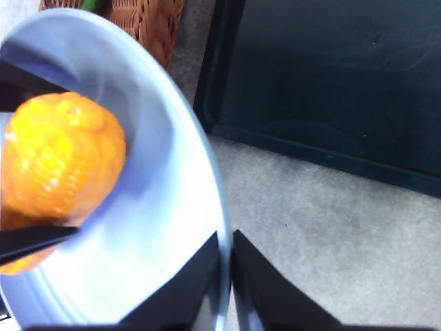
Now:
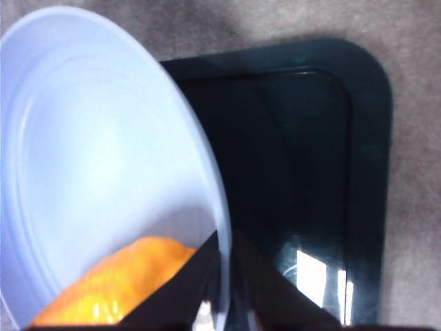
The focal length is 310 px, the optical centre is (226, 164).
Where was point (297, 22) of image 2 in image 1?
out of view
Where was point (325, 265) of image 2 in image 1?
out of view
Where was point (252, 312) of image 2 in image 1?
on the gripper
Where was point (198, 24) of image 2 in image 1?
out of view
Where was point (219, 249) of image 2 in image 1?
on the gripper
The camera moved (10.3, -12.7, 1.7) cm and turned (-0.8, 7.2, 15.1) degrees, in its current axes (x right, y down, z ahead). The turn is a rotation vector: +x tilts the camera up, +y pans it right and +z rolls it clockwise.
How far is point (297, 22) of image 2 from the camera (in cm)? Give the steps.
Same point in image 1: out of view, so can't triangulate
Estimated depth ≈ 12.5 cm
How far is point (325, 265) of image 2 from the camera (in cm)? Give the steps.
Same point in image 1: out of view, so can't triangulate
Estimated depth ≈ 12.8 cm
